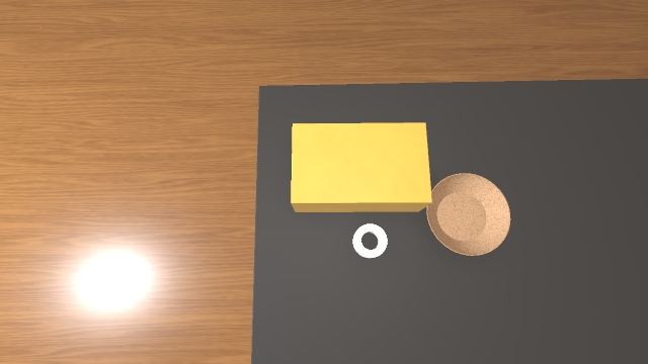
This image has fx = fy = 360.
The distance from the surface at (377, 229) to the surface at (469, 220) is 170 mm.
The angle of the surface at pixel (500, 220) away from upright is 39 degrees.
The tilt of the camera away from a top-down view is 14 degrees.
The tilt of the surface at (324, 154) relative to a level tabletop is 0 degrees.
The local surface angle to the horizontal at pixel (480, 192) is 44 degrees.
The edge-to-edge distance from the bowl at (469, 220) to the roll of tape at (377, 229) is 75 mm.
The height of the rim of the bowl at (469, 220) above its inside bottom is 32 mm.
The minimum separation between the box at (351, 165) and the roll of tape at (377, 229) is 24 mm.
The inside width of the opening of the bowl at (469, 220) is 141 mm.
